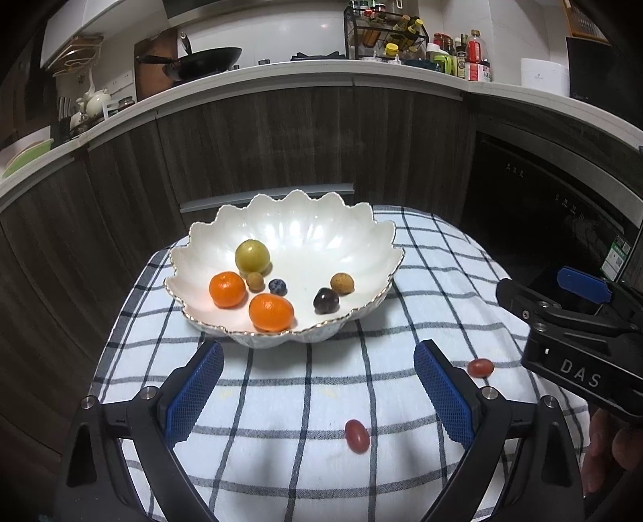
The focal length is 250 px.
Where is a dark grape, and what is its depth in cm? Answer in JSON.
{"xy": [325, 300], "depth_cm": 26.3}
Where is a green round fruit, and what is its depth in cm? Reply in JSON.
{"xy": [252, 255], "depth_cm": 30.6}
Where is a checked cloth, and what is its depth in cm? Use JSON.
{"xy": [281, 401], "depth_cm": 20.2}
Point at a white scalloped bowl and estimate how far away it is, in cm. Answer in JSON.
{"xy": [354, 237], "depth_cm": 35.1}
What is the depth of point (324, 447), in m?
0.166
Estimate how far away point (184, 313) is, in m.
0.195
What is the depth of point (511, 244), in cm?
52.7
